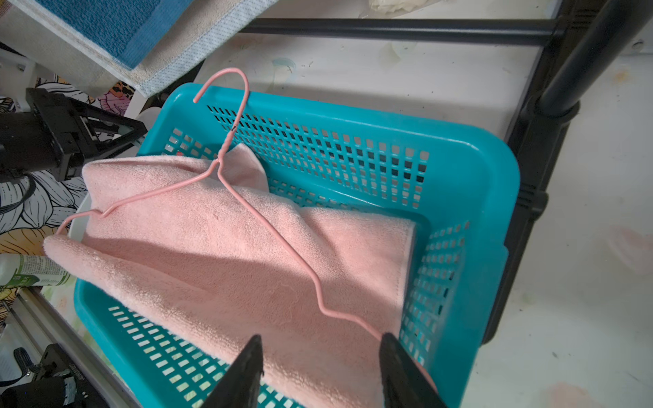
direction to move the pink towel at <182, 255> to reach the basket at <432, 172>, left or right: right
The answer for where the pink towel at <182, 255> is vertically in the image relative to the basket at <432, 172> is down.
